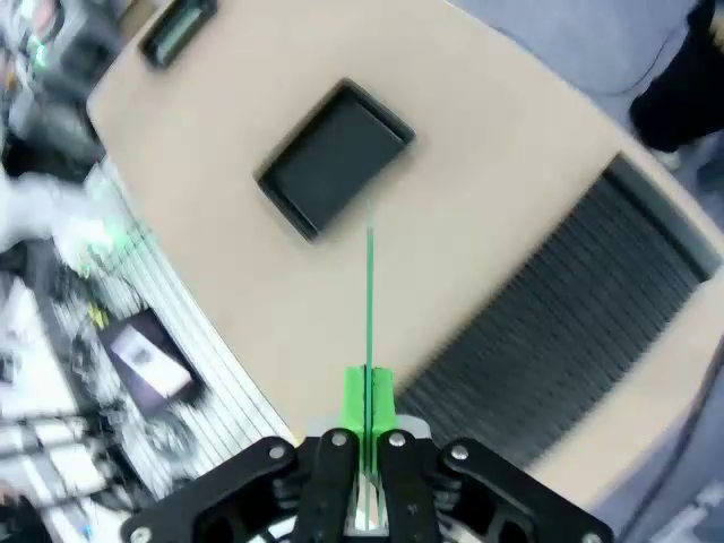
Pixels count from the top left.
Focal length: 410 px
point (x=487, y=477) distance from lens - 87 mm
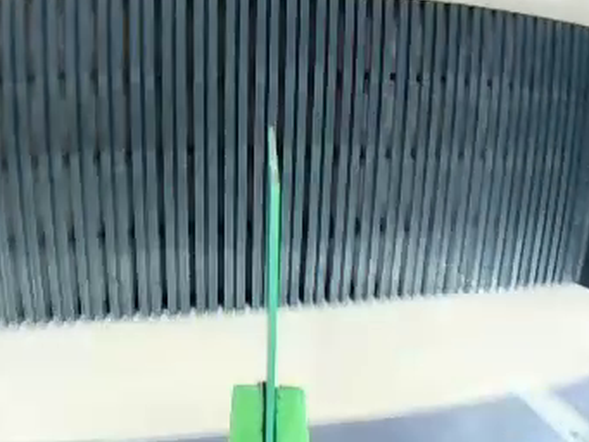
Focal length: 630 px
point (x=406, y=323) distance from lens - 406 mm
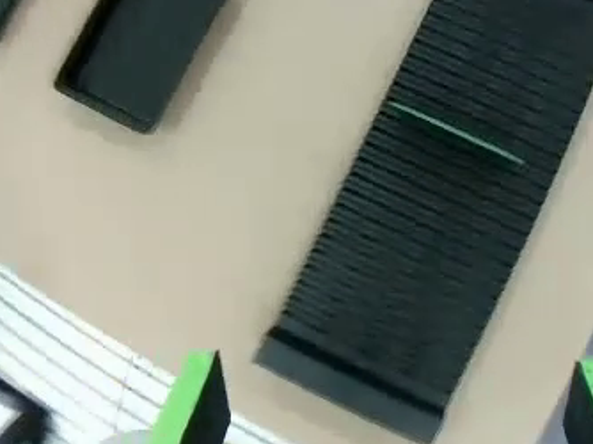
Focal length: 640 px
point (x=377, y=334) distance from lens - 570 mm
